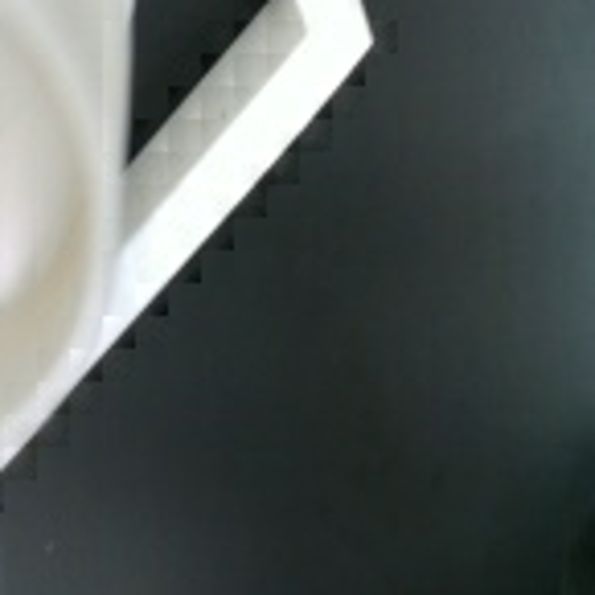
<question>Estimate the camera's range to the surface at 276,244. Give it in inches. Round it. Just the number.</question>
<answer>13</answer>
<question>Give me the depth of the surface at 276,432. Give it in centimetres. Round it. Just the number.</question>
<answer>37</answer>
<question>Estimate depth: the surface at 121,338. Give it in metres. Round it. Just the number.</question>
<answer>0.31</answer>
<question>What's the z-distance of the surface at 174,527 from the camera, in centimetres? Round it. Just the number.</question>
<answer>37</answer>
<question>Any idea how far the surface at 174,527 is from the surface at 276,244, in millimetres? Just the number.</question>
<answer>117</answer>
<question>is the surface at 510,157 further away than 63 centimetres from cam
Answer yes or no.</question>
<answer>No.</answer>
